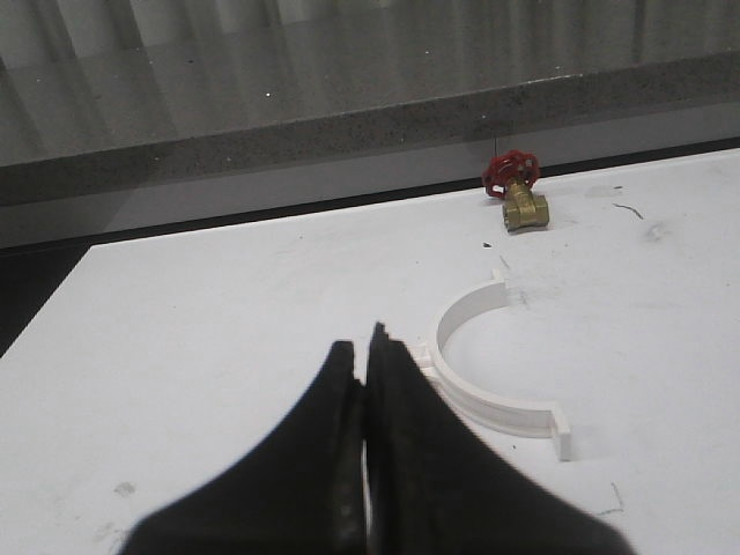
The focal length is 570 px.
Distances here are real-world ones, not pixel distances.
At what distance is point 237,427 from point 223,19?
942 mm

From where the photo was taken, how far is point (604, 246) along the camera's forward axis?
1.447ft

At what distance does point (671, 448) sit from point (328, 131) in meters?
0.381

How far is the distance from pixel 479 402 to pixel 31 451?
27.0 centimetres

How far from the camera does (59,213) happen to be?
0.581 m

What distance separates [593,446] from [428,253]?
21.9 cm

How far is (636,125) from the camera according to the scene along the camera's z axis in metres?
0.540

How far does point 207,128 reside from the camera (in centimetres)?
55.3

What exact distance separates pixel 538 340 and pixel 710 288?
0.408 feet

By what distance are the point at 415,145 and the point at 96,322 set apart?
0.321 metres

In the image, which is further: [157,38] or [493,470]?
[157,38]

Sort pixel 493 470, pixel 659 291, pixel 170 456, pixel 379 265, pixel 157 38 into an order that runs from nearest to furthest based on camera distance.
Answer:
pixel 493 470 → pixel 170 456 → pixel 659 291 → pixel 379 265 → pixel 157 38

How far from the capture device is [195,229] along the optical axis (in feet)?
1.919

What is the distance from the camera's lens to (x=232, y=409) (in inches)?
13.85

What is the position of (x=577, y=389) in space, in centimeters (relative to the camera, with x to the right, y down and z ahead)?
(11.7, 7.8, 32.3)

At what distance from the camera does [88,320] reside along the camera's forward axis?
1.524 ft

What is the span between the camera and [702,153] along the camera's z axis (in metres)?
0.554

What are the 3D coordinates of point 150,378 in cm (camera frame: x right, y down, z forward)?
(-15.0, 8.7, 38.9)

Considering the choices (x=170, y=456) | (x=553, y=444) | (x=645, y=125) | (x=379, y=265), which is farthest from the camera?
(x=645, y=125)

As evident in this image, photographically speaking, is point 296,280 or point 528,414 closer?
point 528,414

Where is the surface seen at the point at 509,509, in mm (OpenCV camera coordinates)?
(15, 29, 64)

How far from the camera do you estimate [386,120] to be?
532 millimetres

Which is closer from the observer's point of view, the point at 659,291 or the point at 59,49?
the point at 659,291
